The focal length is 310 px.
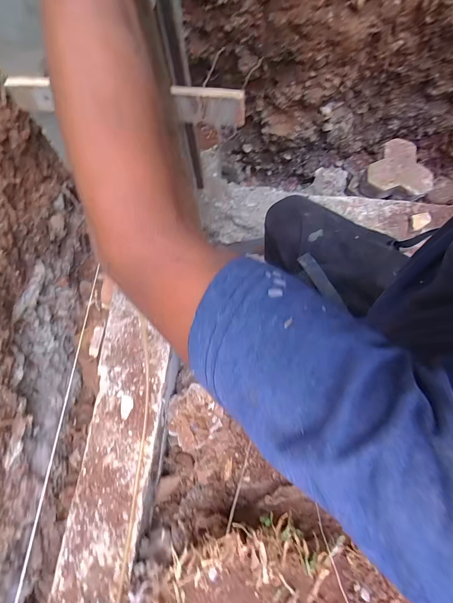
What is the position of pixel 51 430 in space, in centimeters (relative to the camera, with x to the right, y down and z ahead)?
(-43.3, 32.0, 76.5)

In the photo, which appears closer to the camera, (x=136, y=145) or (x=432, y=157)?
(x=136, y=145)

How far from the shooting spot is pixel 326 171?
3.330 ft

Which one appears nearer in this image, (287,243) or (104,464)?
(287,243)

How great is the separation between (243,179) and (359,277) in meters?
0.73

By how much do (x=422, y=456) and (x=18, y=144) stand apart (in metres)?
0.90

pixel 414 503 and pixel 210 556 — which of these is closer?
pixel 414 503

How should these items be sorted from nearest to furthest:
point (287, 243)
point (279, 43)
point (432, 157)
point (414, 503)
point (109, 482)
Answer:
point (414, 503) → point (287, 243) → point (109, 482) → point (279, 43) → point (432, 157)

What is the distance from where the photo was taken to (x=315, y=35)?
2.320 ft

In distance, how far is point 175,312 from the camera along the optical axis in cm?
16.4

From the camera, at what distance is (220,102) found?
38.5 centimetres

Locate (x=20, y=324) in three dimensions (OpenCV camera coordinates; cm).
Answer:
(-49.5, 5.6, 74.4)

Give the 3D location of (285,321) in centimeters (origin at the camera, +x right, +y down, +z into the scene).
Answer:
(2.6, 0.9, 13.8)

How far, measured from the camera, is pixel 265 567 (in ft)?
1.44

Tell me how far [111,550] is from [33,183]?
827 millimetres

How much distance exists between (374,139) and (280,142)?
0.30 metres

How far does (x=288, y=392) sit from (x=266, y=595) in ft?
1.52

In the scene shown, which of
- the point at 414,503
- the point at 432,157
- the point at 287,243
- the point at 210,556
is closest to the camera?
the point at 414,503

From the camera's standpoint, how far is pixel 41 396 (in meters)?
0.78

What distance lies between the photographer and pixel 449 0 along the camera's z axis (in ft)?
2.15

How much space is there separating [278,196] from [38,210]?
62.0 cm

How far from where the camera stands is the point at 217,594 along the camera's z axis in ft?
1.39

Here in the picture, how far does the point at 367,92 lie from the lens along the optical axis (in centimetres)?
83.9
